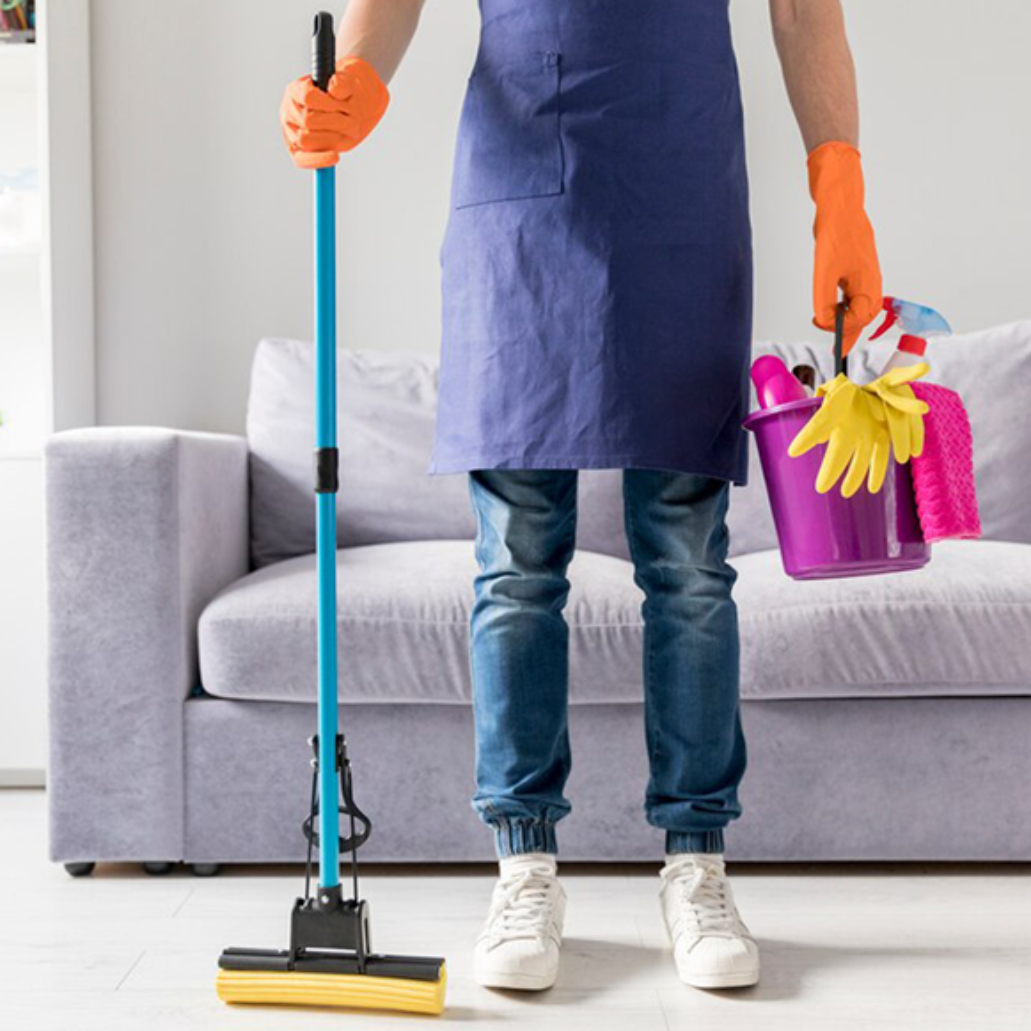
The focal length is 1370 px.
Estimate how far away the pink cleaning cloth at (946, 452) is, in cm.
132.6
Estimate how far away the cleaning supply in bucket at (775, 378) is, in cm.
141.4
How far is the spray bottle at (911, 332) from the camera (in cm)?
143.5
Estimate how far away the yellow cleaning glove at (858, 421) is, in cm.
128.5
